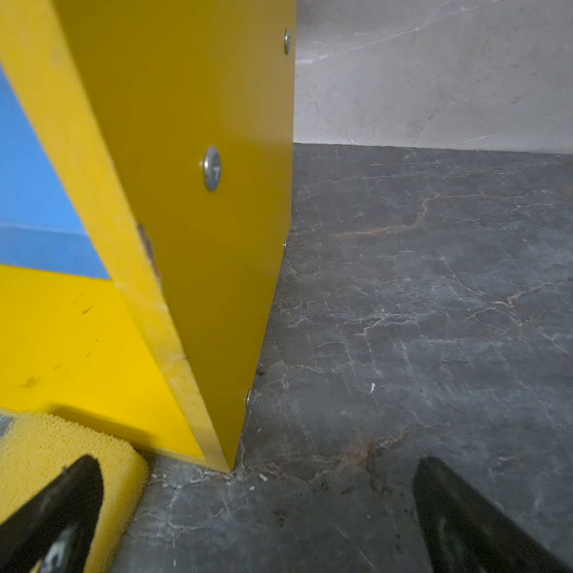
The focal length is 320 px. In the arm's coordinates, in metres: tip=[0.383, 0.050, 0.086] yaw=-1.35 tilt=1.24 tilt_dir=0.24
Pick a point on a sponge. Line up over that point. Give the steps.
Sponge: pixel (45, 442)
Going straight down, the gripper lands at: (263, 526)
Gap right in the picture: about -0.104 m
Gap up in the picture: about 0.029 m
Picture right, in the arm's axes = (cos(yaw), sin(yaw)) = (cos(-1.35), sin(-1.35)) = (0.219, -0.976)
Picture up, in the arm's axes = (-sin(yaw), cos(yaw)) = (0.976, 0.219)
Move = gap right * picture right + gap up * picture up = -0.104 * (0.219, -0.976) + 0.029 * (0.976, 0.219) = (0.006, 0.108) m
Target = tip + move = (0.383, 0.050) + (0.006, 0.108) = (0.389, 0.158) m
Length of the move = sqrt(0.006^2 + 0.108^2) = 0.108 m
Lined up before moving (within 0.02 m)? 0.108 >= 0.02, so no
